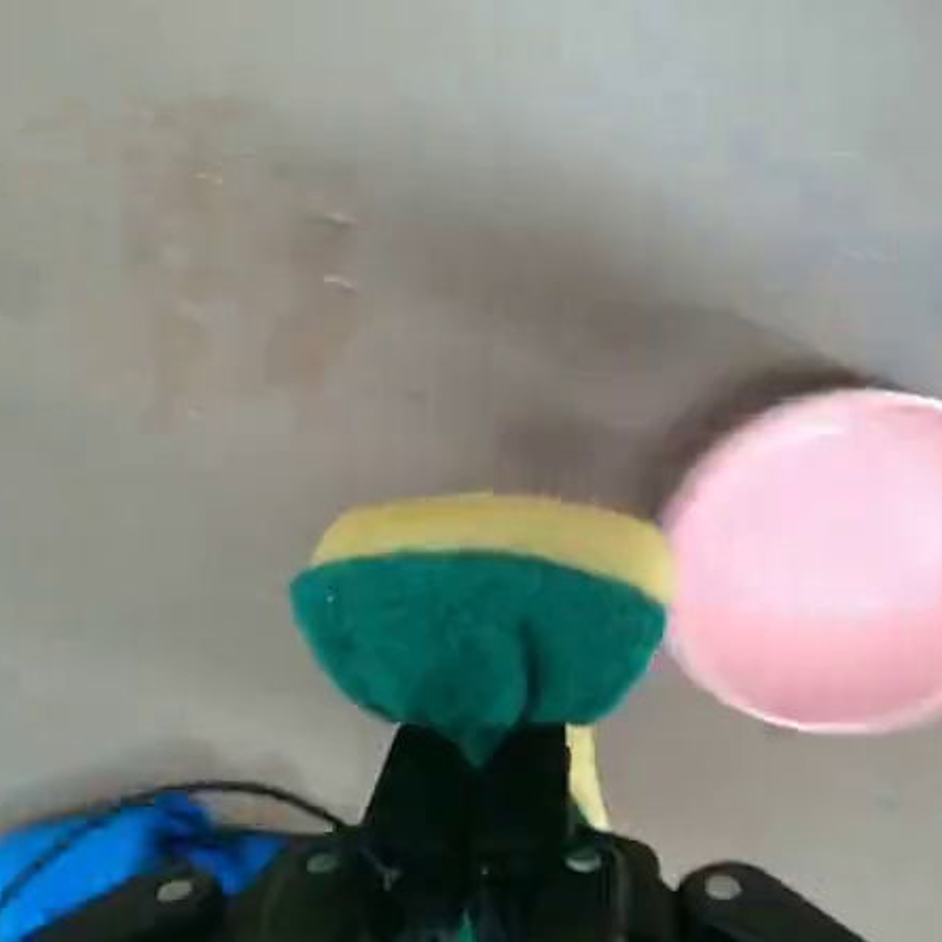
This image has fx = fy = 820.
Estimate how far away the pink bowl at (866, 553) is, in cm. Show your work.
True size ≈ 13.4 cm
Edge pixels: (871, 390), (871, 733)
Size in the image = 733 − 390 = 343 px
Distance = focal length × true size ÷ size in the image = 820 × 13.4 ÷ 343 = 32.0 cm
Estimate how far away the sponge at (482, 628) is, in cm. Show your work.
True size ≈ 6.2 cm
Edge pixels: (303, 628), (661, 628)
Size in the image = 661 − 303 = 358 px
Distance = focal length × true size ÷ size in the image = 820 × 6.2 ÷ 358 = 14.2 cm
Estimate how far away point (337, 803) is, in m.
0.425
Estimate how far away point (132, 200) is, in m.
0.302
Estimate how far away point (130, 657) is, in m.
0.395
